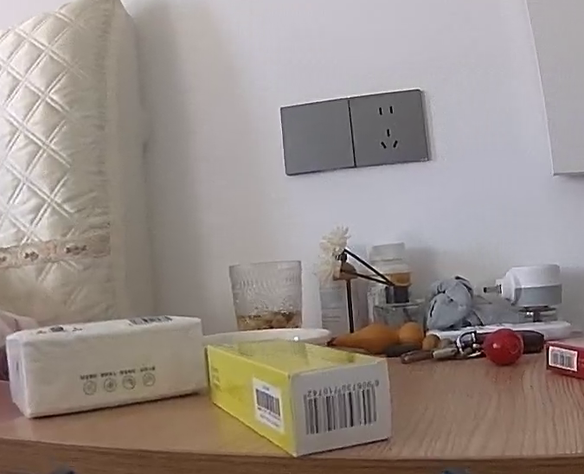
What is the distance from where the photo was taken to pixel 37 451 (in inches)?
13.21

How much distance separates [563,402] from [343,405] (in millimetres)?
140

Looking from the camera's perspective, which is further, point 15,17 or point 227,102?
point 15,17

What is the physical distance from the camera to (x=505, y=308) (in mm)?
623

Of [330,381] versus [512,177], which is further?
[512,177]

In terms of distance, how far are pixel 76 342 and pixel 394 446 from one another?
0.229m

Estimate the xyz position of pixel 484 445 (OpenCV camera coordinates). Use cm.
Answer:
(8.9, 9.2, 27.3)

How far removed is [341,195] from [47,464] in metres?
0.493

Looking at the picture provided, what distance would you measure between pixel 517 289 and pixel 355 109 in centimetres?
28.0

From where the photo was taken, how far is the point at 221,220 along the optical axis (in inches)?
31.22

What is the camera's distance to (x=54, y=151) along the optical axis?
2.359 ft

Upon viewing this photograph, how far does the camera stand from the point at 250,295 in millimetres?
656

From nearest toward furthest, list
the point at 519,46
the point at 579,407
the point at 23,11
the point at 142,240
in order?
the point at 579,407 → the point at 519,46 → the point at 142,240 → the point at 23,11

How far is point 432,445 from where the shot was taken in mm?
279

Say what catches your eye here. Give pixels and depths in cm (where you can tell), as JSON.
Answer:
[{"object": "white tissue pack", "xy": [102, 365], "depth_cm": 41.4}, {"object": "wooden nightstand", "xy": [508, 430], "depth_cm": 29.1}, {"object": "glass", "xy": [264, 296]}, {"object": "red ball", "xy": [503, 345], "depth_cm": 46.9}]

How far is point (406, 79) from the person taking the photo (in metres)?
0.726

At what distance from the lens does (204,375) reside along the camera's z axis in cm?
45.3

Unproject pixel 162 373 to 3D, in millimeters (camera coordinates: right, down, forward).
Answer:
(-91, 94, 436)
